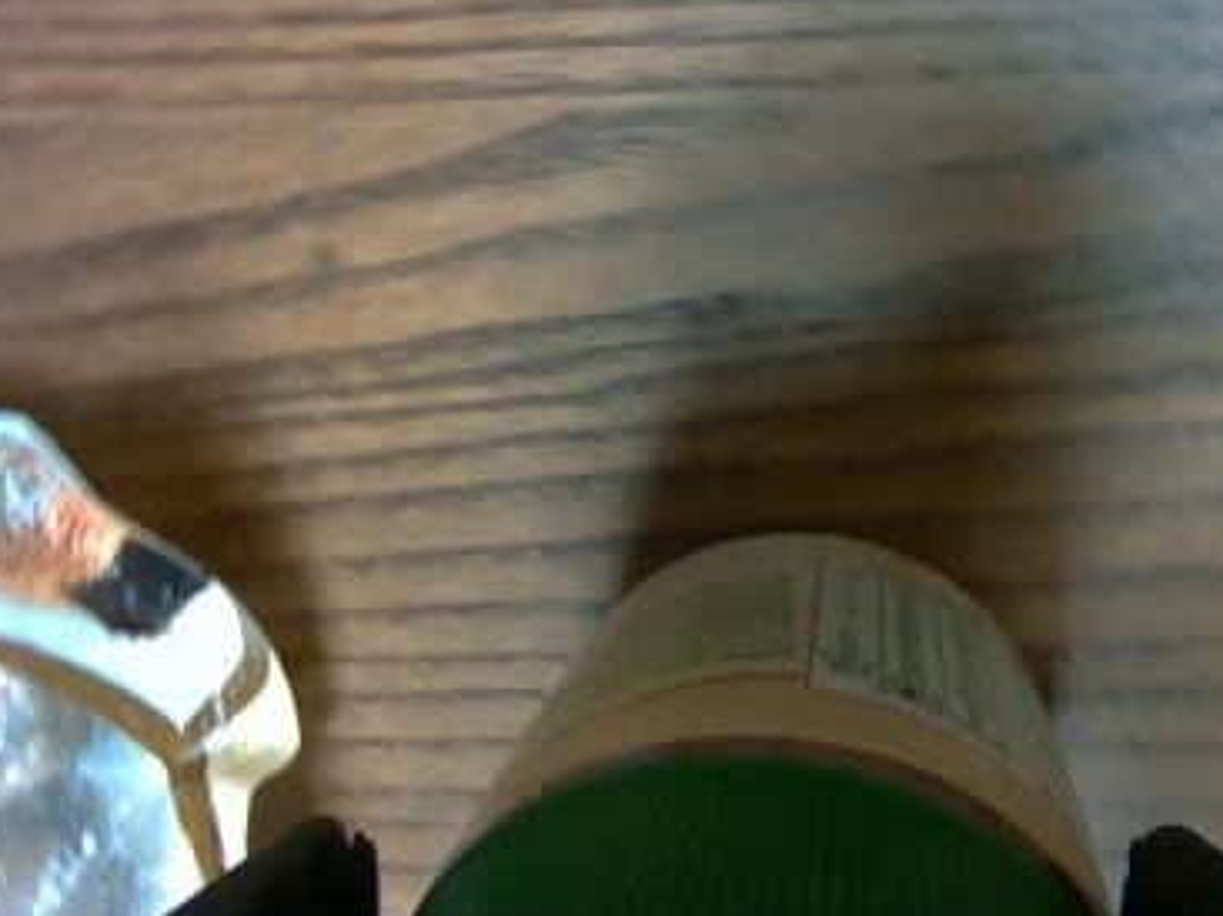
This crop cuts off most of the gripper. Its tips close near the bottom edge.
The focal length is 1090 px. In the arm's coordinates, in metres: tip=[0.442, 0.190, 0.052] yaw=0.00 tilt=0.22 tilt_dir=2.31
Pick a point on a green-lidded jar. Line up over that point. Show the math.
Green-lidded jar: pixel (763, 894)
Going straight down, the gripper lands at: (836, 627)
Offset right in the picture ≈ 0.003 m
Offset up in the picture ≈ 0.015 m, after correcting for the viewing angle (in raw pixels, the point is below the landing spot)
Picture right, in the arm's axes = (cos(yaw), sin(yaw)) = (cos(0.00), sin(0.00)) = (1.000, 0.000)
Picture up, in the arm's axes = (-sin(yaw), cos(yaw)) = (0.000, 1.000)
Move = offset right × picture right + offset up × picture up = 0.003 × (1.000, 0.000) + 0.015 × (0.000, 1.000) = (0.003, 0.015) m
Goal = tip + move = (0.442, 0.190) + (0.003, 0.015) = (0.445, 0.205) m
Length of the move = √(0.003² + 0.015²) = 0.015 m
Lined up before moving (within 0.02 m)? 0.015 < 0.02, so yes
